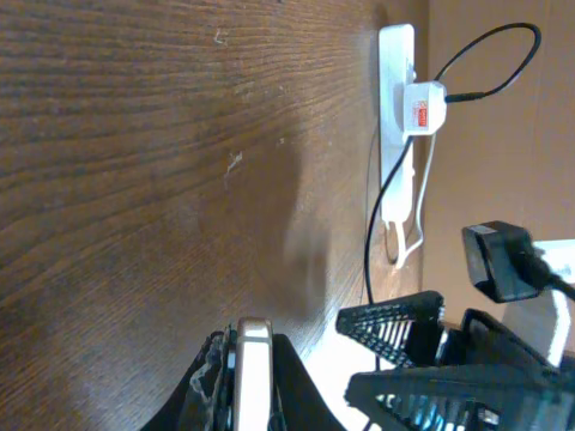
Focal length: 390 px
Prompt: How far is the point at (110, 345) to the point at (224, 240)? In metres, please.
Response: 0.067 m

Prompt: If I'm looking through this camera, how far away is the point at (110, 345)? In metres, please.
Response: 0.119 m

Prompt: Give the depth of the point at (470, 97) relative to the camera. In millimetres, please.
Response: 404 mm

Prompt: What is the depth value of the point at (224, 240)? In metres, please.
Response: 0.172 m

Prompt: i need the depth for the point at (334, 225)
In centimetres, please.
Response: 30.6 cm

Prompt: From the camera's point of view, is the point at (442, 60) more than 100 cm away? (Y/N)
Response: N

